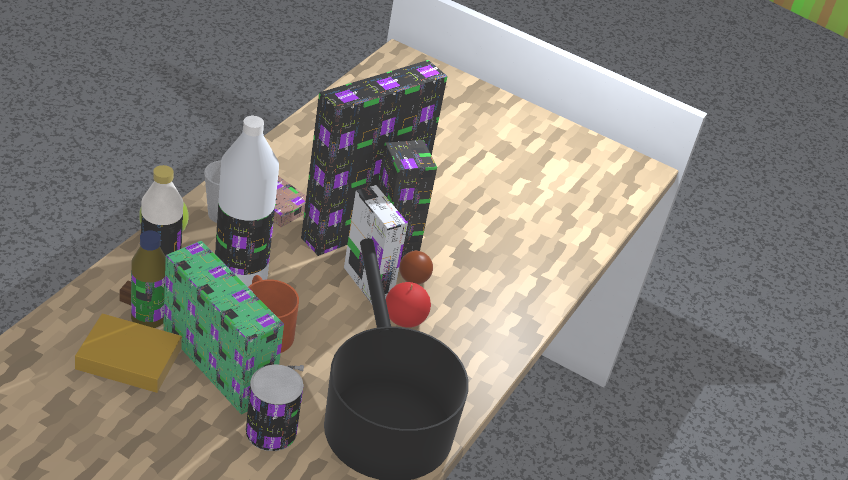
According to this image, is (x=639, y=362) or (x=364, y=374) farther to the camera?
(x=639, y=362)

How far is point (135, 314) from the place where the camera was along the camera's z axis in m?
1.951

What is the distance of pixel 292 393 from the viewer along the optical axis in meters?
1.765

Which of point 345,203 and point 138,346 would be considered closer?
point 138,346

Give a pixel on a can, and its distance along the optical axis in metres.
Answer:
(274, 407), 1.756 metres

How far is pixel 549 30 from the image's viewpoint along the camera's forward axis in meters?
4.067

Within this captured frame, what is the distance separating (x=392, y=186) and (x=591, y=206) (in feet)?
1.604

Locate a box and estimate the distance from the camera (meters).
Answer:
(219, 321), 1.809 meters

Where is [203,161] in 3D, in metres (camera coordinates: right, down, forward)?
(-0.572, -0.204, 3.296)

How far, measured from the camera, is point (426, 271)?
210.2 cm

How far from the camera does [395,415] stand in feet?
6.249

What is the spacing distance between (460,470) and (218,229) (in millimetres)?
921

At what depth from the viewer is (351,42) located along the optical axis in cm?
383.2

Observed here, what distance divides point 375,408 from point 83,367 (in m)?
0.436

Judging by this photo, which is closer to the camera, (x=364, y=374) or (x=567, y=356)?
(x=364, y=374)

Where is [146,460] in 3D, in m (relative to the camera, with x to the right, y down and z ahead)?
(-0.388, 0.308, 1.776)

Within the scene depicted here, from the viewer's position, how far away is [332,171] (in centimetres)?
203.4

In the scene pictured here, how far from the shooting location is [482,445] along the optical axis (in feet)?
8.931

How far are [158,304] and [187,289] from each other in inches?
4.28
